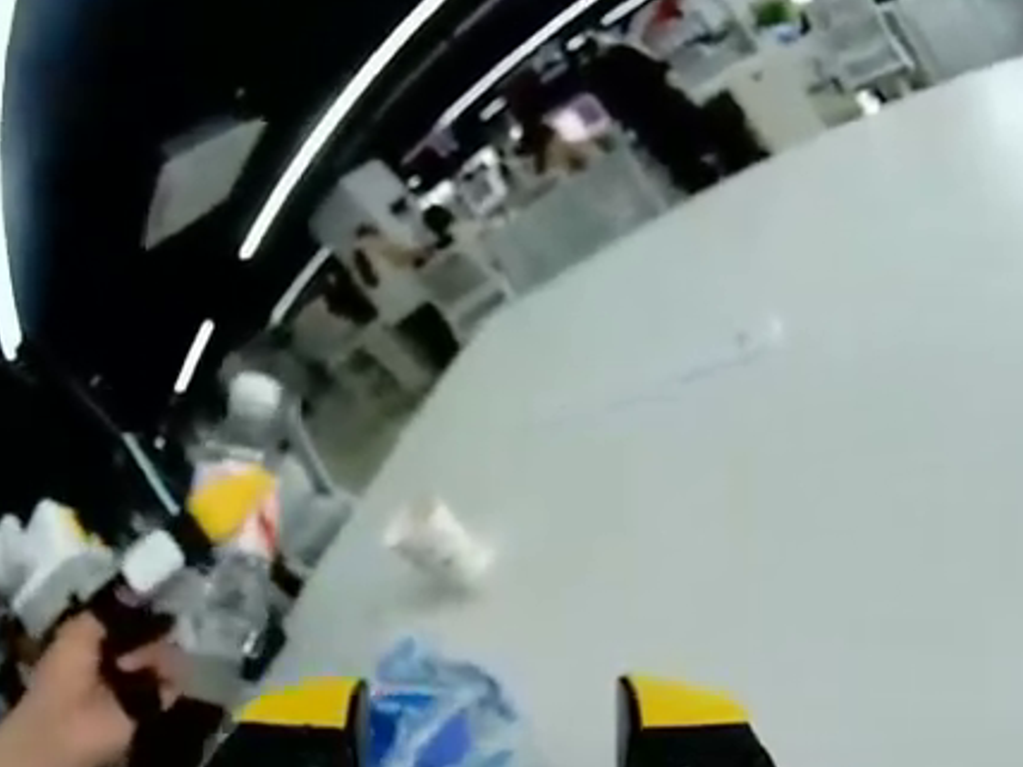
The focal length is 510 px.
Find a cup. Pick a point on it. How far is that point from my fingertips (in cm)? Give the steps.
Where the fingertips would meet: pixel (521, 658), depth ≈ 12.8 cm
Cup: pixel (429, 536), depth ≈ 43.1 cm
Ahead = object depth - fingertip depth = 43.1 - 12.8 = 30.3 cm
Right of the fingertips ≈ -5.5 cm
Down from the fingertips ≈ 1.7 cm
Total distance = √(ahead² + right² + down²) = √(30.3² + (-5.5)² + 1.7²) = 30.8 cm
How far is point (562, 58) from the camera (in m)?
2.50
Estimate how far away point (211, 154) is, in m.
2.54
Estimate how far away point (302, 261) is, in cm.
419.5
